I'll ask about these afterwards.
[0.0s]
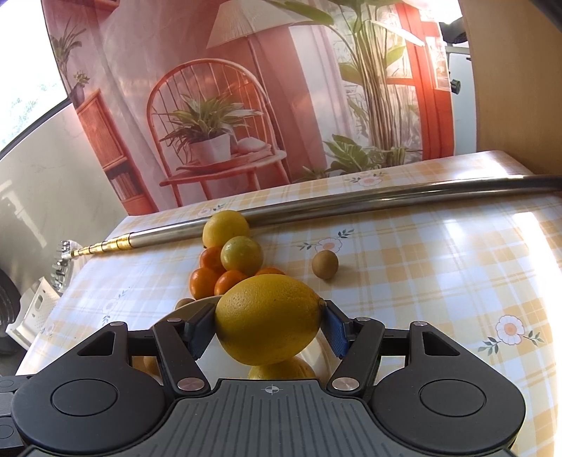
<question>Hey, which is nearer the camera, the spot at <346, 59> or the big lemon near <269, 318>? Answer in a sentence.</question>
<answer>The nearer to the camera, of the spot at <346, 59> and the big lemon near <269, 318>, is the big lemon near <269, 318>.</answer>
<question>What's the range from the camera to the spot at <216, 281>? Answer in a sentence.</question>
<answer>The image puts the spot at <216, 281> at a depth of 11 inches.</answer>
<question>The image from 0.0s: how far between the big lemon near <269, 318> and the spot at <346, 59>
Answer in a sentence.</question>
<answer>The 3D distance between the big lemon near <269, 318> and the spot at <346, 59> comes to 26 inches.</answer>
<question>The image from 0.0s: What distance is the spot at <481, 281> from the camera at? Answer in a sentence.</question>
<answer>The camera is separated from the spot at <481, 281> by 7 inches.</answer>
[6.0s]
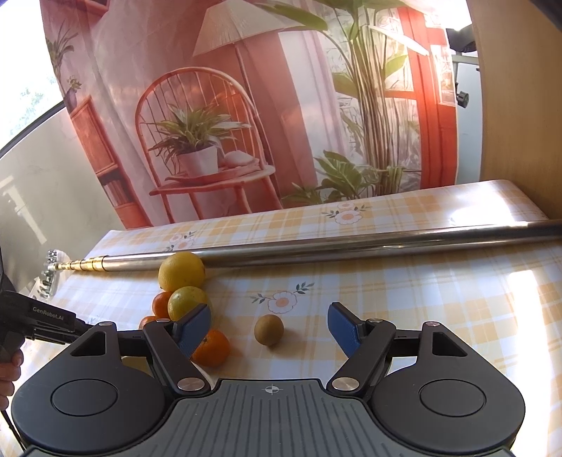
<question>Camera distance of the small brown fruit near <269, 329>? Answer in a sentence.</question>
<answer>Looking through the camera, the small brown fruit near <269, 329> is about 9 inches away.</answer>
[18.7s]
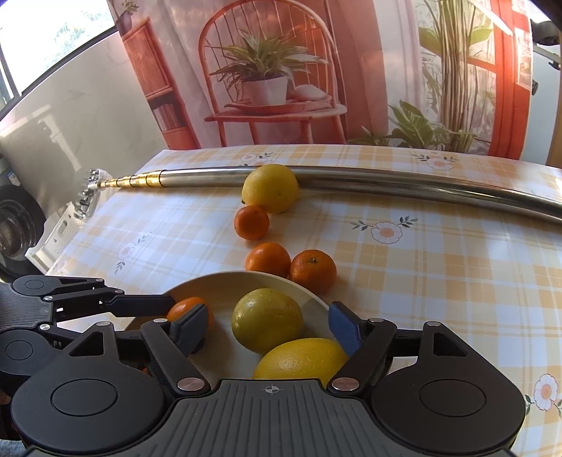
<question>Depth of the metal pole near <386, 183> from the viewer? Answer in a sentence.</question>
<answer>The depth of the metal pole near <386, 183> is 10 inches.</answer>
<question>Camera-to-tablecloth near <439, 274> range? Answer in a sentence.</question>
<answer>The range from the camera to the tablecloth near <439, 274> is 7 inches.</answer>
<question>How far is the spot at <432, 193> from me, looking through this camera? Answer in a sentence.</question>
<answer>The depth of the spot at <432, 193> is 9 inches.</answer>
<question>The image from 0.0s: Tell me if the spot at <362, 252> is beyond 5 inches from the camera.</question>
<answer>yes</answer>
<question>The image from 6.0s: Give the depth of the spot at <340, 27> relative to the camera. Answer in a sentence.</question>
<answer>The camera is separated from the spot at <340, 27> by 16 inches.</answer>
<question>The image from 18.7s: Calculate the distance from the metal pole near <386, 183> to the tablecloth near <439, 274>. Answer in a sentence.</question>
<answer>Between the metal pole near <386, 183> and the tablecloth near <439, 274>, the distance is 5 inches.</answer>
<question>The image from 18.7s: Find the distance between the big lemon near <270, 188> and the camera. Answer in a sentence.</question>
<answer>The range from the camera to the big lemon near <270, 188> is 10 inches.</answer>
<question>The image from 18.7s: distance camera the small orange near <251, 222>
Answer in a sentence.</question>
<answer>The depth of the small orange near <251, 222> is 10 inches.</answer>
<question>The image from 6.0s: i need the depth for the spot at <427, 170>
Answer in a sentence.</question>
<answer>The spot at <427, 170> lies at roughly 22 inches from the camera.</answer>
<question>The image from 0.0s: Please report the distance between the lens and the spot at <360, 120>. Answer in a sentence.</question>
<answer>The z-distance from the camera to the spot at <360, 120> is 24 inches.</answer>
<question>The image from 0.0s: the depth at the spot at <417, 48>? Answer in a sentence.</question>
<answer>The spot at <417, 48> has a depth from the camera of 17 inches.</answer>
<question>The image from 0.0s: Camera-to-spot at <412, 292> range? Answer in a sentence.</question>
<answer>Measured from the camera, the spot at <412, 292> is 8 inches away.</answer>
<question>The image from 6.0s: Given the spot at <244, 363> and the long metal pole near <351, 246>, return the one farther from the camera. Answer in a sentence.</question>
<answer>Of the spot at <244, 363> and the long metal pole near <351, 246>, the one with the larger depth is the long metal pole near <351, 246>.</answer>
